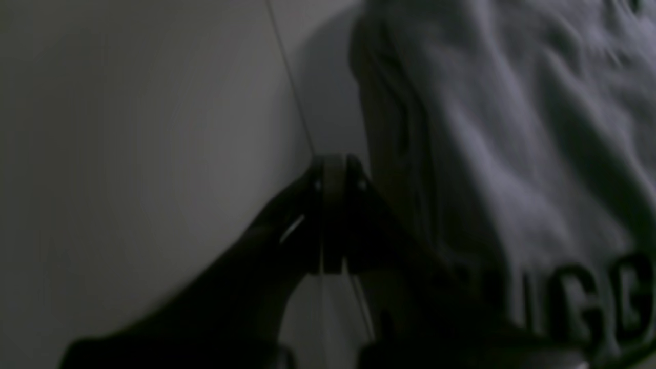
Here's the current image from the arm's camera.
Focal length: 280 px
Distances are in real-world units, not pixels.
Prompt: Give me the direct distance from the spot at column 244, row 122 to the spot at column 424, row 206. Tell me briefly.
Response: About 4.4 inches.

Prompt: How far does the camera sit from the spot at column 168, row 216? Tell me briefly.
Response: 6.1 inches.

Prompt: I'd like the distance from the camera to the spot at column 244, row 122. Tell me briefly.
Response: About 6.4 inches.

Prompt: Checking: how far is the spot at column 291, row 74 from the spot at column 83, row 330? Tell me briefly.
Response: Roughly 7.1 inches in a straight line.

